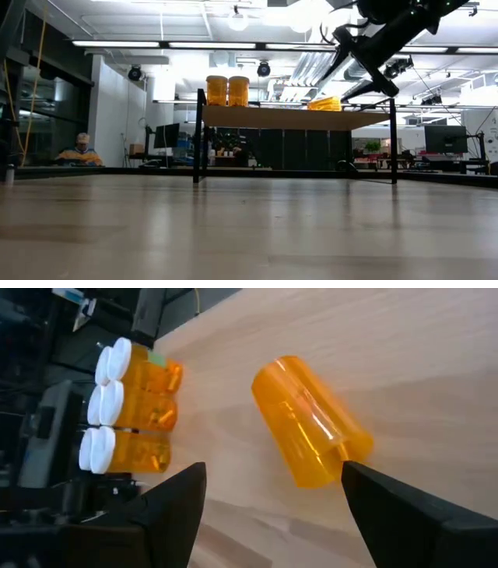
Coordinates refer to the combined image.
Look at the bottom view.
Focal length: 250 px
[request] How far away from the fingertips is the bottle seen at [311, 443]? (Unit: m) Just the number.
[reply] 0.026
